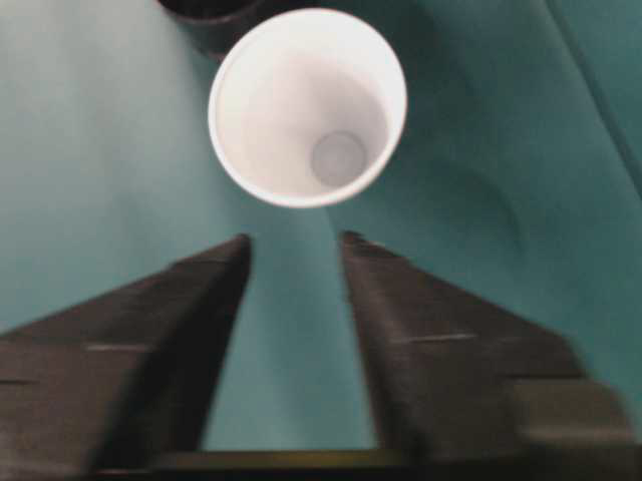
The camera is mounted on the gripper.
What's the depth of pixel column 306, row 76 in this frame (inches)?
Approx. 11.6 inches

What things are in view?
A white cup-like container, a black object at the top edge, a teal surface and dark gripper fingers are in view.

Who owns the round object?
The photo can't show who owns it.

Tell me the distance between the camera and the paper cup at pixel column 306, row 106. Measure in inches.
Approx. 12.3 inches

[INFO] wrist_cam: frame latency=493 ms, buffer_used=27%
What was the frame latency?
493 ms

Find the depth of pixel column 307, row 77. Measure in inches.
Approx. 11.7 inches

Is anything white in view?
Yes, there is a white round container.

